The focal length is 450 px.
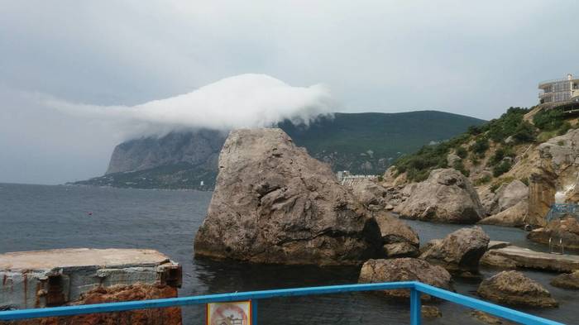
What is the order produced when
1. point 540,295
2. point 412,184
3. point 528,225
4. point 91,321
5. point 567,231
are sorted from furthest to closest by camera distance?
point 412,184, point 528,225, point 567,231, point 540,295, point 91,321

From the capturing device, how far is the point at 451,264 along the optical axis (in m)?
21.5

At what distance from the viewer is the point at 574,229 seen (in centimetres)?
2964

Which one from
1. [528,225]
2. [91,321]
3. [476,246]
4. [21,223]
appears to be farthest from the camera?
[21,223]

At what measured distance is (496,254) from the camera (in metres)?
24.3

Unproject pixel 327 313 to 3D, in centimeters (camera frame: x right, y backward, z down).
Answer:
(123, -1427, 483)

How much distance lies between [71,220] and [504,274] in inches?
1944

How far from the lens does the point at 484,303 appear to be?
13.2 feet

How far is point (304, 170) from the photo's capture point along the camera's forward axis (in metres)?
24.1

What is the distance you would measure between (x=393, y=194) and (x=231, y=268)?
61583 millimetres

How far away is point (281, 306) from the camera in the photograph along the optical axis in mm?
14414

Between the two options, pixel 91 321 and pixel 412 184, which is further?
pixel 412 184

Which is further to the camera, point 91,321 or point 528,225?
point 528,225

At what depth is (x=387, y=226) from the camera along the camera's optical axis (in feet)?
85.8

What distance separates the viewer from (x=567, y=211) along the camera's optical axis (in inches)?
1286

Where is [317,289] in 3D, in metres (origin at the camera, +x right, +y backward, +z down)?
(0.31, -4.95, 1.40)

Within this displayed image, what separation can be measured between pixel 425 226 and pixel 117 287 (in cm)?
3964

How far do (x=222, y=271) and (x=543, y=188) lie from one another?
3125cm

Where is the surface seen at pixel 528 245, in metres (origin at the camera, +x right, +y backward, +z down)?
(16.60, -31.00, 5.73)

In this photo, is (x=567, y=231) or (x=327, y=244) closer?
(x=327, y=244)

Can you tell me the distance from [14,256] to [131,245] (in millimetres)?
22987

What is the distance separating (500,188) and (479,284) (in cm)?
4066

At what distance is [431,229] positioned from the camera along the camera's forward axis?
1641 inches
